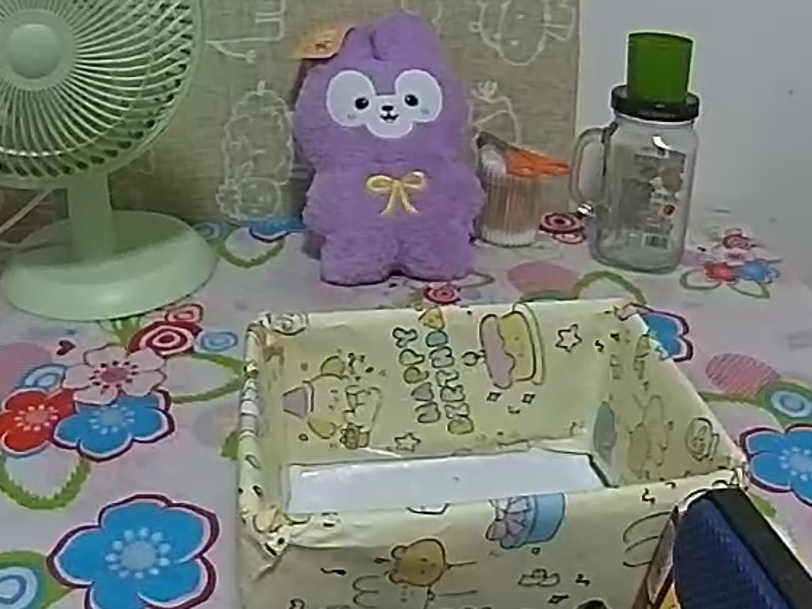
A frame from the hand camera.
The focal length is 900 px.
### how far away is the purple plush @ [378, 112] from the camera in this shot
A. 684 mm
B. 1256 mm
A

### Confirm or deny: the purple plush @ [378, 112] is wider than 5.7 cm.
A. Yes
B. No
A

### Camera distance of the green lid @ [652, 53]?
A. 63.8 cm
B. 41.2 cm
A

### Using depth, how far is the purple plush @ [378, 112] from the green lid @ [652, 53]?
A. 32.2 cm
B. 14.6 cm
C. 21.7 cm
C

